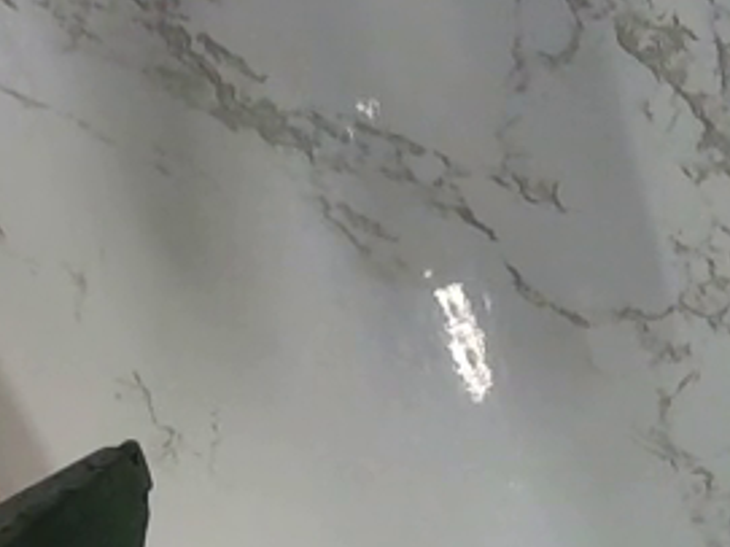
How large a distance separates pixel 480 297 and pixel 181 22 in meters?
0.063

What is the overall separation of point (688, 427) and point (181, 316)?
0.294 ft

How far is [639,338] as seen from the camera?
174 millimetres

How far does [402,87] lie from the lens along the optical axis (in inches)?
6.42

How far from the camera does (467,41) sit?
0.159 meters

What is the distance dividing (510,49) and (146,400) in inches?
3.50

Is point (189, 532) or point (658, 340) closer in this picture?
point (658, 340)

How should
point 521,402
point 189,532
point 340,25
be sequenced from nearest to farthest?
point 340,25 → point 521,402 → point 189,532

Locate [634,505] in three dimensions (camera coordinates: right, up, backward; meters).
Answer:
(0.049, -0.042, -0.188)

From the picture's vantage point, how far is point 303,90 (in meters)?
0.165

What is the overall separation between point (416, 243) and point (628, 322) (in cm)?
3.8

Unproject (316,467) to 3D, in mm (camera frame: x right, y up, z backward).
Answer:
(-9, -36, -193)

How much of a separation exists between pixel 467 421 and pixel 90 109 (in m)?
0.081

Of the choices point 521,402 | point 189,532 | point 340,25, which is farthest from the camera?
point 189,532

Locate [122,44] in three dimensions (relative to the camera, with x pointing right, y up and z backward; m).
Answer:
(-0.036, 0.035, -0.166)

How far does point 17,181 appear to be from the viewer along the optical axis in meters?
0.178

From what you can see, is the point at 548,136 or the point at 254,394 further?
the point at 254,394

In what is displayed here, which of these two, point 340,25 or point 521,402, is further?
point 521,402

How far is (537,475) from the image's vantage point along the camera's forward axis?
188mm

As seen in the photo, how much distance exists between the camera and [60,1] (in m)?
0.165

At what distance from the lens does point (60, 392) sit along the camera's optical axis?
0.634 feet

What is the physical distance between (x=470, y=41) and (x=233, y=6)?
0.117 ft

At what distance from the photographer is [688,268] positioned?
0.552ft
